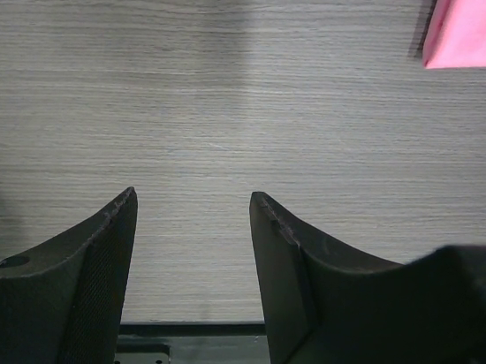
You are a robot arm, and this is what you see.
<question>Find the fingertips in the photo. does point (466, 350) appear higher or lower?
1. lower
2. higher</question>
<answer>1. lower</answer>
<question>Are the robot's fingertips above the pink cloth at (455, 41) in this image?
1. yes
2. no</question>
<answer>2. no</answer>
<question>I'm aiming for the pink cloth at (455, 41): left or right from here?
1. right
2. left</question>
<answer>1. right</answer>
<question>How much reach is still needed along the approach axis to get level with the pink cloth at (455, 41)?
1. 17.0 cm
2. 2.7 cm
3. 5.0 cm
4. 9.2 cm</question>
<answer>4. 9.2 cm</answer>
